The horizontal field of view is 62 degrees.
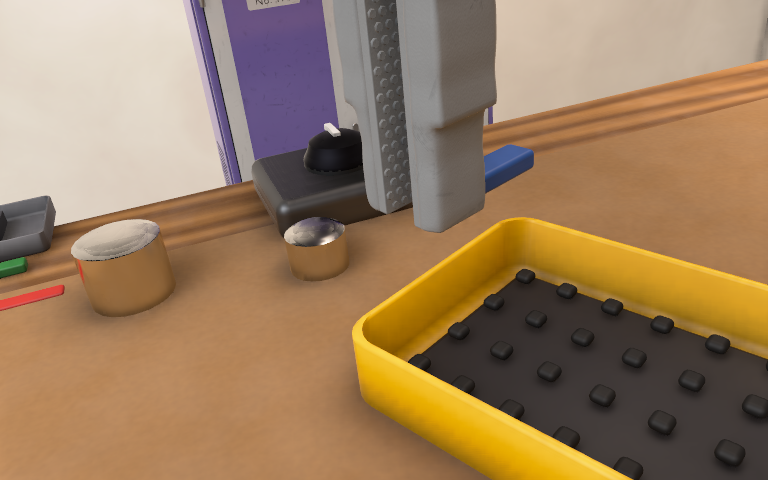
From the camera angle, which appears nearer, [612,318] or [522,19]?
[612,318]

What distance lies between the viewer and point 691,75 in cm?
231.4

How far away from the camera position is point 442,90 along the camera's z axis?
6.94 inches

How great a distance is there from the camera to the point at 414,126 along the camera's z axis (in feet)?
0.616

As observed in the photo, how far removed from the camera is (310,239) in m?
0.407

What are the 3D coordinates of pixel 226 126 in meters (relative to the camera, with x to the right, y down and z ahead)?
(-0.252, -0.182, 1.029)

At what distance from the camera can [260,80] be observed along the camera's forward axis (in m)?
1.013

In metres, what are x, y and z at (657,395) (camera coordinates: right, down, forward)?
(0.122, 0.069, 0.287)

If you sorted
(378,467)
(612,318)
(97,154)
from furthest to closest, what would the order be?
(97,154) → (612,318) → (378,467)

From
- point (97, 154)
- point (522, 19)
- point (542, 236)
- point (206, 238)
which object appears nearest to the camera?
point (542, 236)

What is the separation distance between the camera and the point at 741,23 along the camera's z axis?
2297mm

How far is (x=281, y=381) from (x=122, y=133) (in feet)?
5.036

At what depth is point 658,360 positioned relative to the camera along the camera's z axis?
0.307m

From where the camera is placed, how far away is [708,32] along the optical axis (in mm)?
2259

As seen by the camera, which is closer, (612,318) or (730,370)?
(730,370)

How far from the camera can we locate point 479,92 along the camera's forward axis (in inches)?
7.35

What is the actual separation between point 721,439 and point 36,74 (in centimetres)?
169.4

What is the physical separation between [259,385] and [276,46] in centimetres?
77.1

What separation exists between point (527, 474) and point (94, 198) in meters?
1.713

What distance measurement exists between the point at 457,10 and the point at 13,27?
165.5cm

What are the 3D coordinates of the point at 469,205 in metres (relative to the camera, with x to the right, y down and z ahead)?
(0.027, -0.011, 0.207)

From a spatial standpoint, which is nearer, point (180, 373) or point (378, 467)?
point (378, 467)

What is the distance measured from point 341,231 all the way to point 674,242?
0.708 ft
